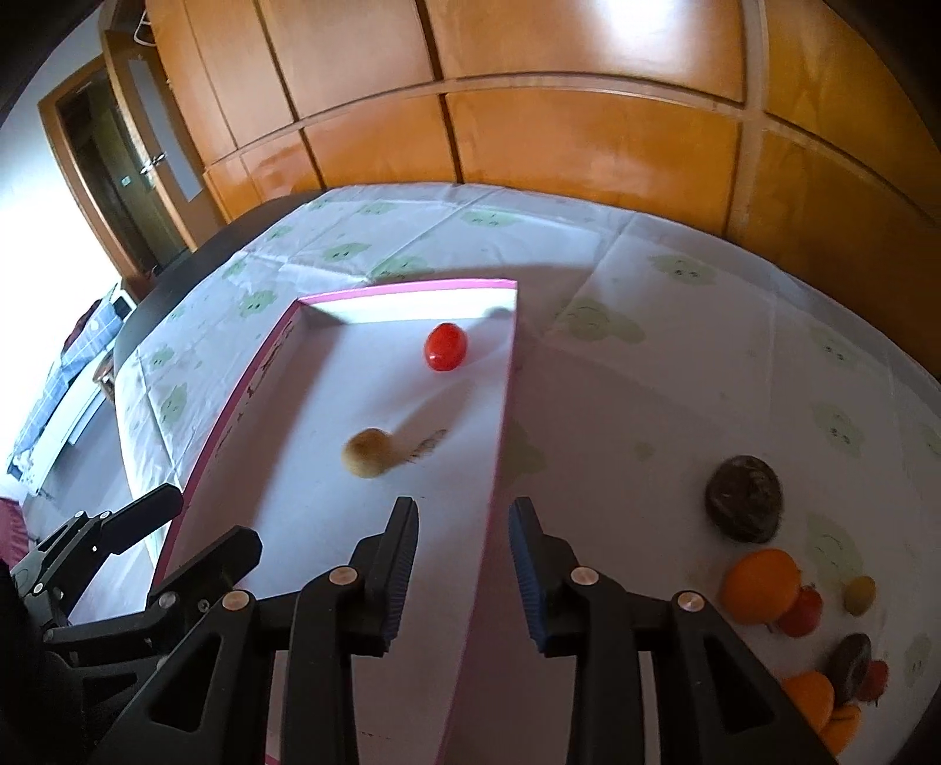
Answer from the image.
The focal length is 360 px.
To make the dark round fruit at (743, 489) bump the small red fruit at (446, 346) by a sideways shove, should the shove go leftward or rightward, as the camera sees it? leftward
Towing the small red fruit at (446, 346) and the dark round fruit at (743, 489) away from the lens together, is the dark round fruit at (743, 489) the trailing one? yes
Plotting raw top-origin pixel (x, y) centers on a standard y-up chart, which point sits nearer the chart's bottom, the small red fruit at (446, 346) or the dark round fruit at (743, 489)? the small red fruit
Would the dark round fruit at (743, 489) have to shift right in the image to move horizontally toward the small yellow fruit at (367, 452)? no
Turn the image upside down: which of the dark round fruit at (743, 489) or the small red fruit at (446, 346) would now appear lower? the small red fruit
